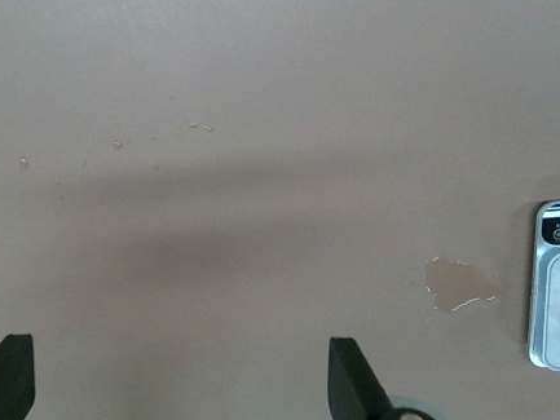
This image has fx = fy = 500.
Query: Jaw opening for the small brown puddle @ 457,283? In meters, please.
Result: 0.055 meters
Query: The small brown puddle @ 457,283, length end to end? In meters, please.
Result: 0.088 meters
